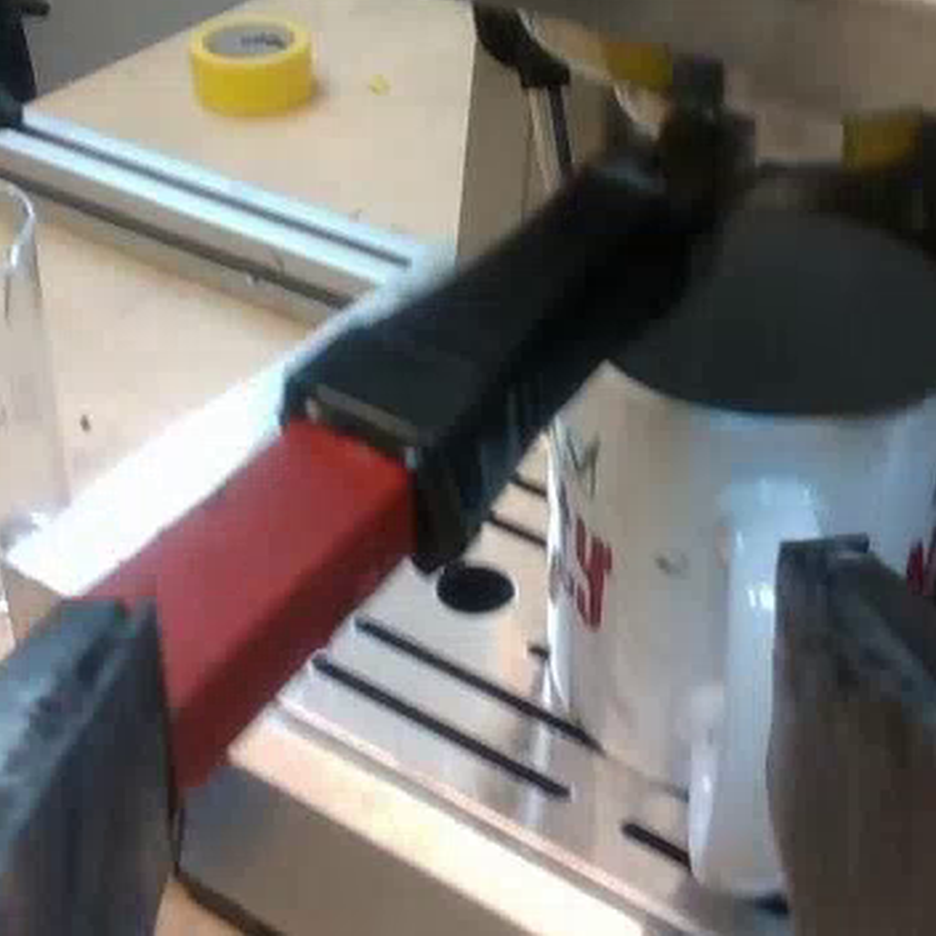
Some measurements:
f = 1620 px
### Report the depth value at the mug @ 793,405.
28 centimetres

### What's the minimum gripper opening that fits around the yellow tape @ 248,59?
5 centimetres

